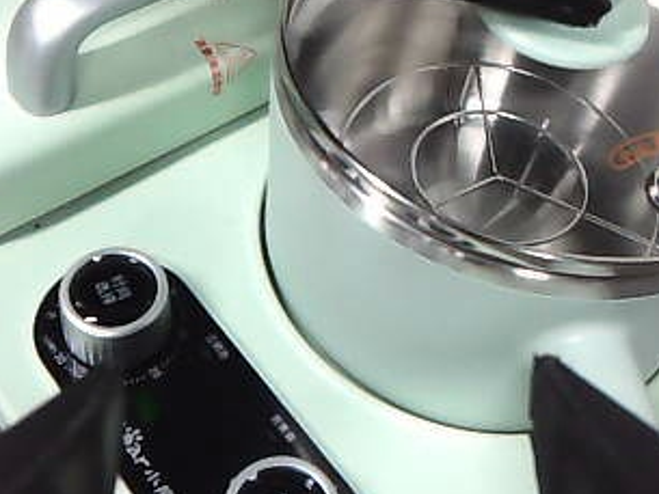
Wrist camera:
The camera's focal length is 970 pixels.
The distance between the camera and point (256, 50) comes out to 34.8 centimetres.
The camera sees point (448, 348) at a depth of 27.1 centimetres.
The range from the camera to point (454, 14) is 31.2 centimetres.
Of point (593, 410) and point (3, 266), the shallower in depth is point (593, 410).
The range from the camera to point (3, 354) is 30.4 centimetres.
Measured from the camera, point (379, 359) is 29.2 centimetres away.
From point (3, 266) to point (379, 359) it is 12.8 centimetres.
